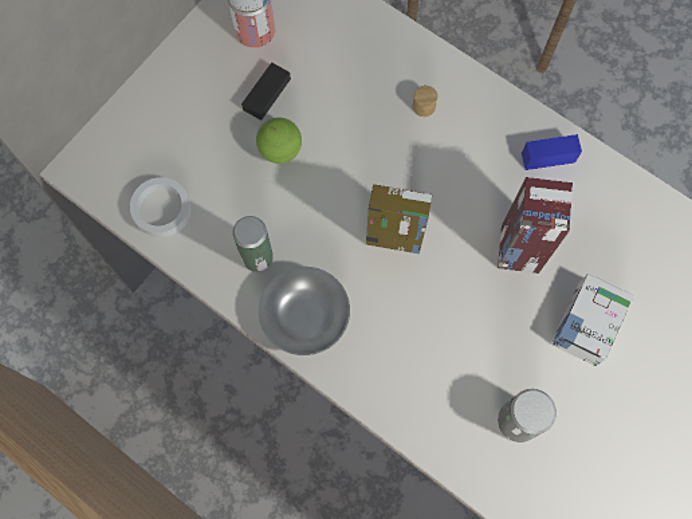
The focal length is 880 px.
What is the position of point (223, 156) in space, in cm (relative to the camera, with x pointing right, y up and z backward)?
(-21.5, 18.1, -154.1)

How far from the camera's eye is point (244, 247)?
4.438 ft

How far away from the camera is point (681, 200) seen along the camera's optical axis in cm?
151.5

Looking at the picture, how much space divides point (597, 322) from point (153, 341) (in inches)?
47.27

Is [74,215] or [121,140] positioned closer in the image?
[121,140]

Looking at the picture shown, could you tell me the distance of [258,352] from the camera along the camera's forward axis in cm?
219.7

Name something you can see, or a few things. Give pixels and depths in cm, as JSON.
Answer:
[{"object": "bowl", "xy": [303, 310], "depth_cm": 145.3}, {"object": "block", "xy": [551, 152], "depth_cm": 149.1}, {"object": "can", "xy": [527, 416], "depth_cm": 128.4}]

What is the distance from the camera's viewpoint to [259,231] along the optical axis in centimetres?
135.7

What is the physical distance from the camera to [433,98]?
152.8 centimetres

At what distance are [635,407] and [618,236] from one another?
284 millimetres

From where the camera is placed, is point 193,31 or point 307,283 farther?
point 193,31

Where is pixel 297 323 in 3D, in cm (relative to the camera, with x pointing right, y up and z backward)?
(-8.0, -10.5, -144.6)

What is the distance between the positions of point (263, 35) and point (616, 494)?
38.00 inches

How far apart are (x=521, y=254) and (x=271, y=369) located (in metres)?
0.955

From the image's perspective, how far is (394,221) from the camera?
1361mm

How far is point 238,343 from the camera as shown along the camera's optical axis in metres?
2.203

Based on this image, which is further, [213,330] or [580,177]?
[213,330]

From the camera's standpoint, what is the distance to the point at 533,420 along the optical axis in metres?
1.282
